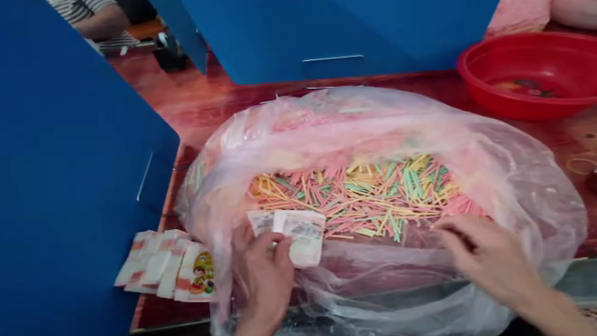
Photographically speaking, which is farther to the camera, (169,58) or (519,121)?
(169,58)

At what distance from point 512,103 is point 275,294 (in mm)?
621

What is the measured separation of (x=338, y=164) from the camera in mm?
486

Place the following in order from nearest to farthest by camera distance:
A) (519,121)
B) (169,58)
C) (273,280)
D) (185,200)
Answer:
(273,280) → (185,200) → (519,121) → (169,58)

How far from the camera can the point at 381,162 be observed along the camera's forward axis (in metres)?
0.483

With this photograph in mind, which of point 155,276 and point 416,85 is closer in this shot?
point 155,276

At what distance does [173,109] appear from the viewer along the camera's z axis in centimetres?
81.3

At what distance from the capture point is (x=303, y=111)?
0.539 m

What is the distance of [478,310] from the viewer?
0.276 m

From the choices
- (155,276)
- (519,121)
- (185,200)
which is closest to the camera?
(155,276)

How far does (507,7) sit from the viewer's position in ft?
2.118

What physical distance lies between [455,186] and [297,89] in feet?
1.719

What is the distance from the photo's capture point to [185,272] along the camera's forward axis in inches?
15.33

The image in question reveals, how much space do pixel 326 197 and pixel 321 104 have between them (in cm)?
24.9

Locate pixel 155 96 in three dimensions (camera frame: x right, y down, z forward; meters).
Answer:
(-0.404, -0.268, 0.888)

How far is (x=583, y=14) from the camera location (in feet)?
2.329

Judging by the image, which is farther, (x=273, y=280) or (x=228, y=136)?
(x=228, y=136)

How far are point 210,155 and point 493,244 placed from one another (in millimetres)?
436

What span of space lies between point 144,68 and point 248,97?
47.0 cm

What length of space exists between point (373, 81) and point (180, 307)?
0.761 metres

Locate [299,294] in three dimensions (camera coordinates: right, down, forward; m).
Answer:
(0.001, 0.237, 0.381)

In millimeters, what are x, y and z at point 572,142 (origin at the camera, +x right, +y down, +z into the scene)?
(509, -63, 496)

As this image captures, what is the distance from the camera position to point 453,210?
1.368 feet
